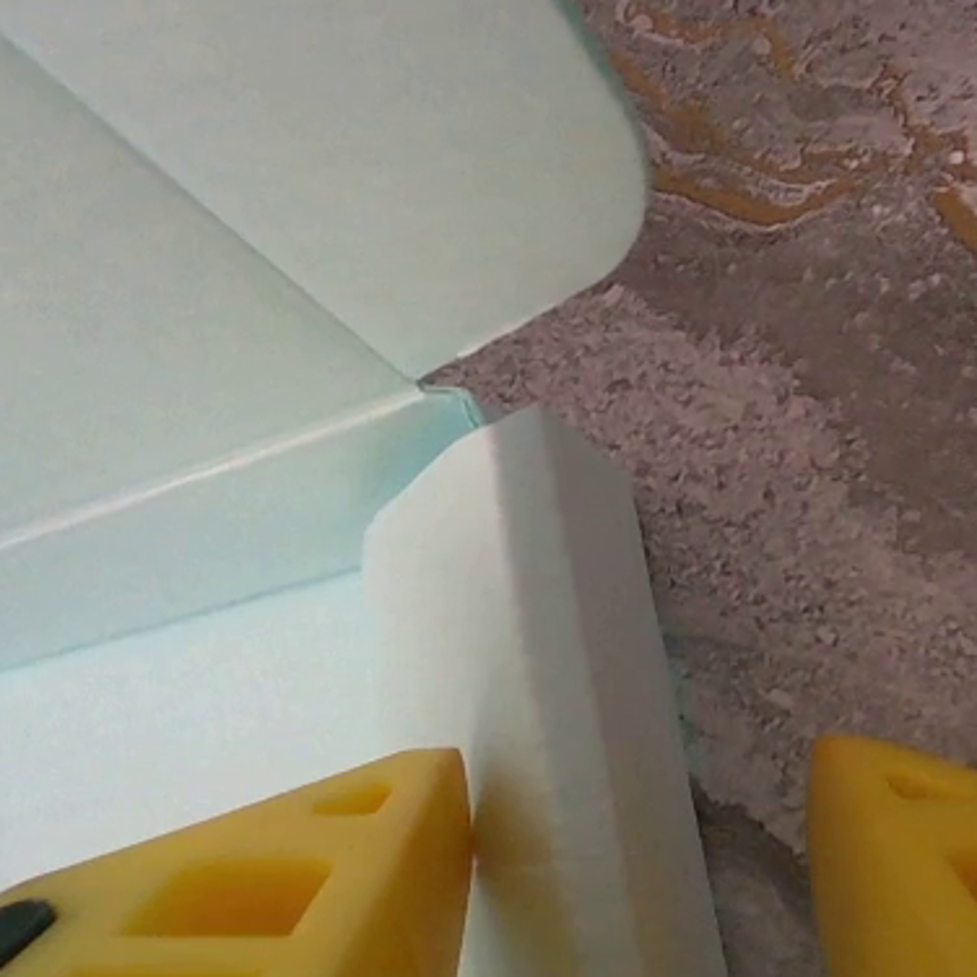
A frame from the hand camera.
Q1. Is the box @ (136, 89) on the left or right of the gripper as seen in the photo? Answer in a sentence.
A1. For alignment with the box @ (136, 89), the direction of travel is left.

